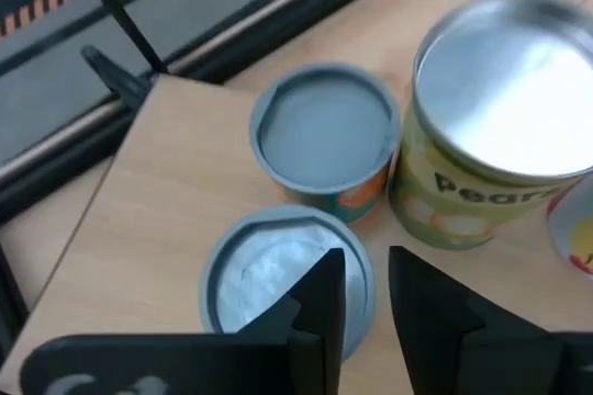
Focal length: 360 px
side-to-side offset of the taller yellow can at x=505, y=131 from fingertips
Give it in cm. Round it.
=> Right 4 cm
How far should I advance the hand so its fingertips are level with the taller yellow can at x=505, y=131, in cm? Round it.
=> 1 cm
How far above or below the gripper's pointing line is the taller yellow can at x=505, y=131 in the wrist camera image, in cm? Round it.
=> Up 4 cm
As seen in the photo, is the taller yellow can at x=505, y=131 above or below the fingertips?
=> Above
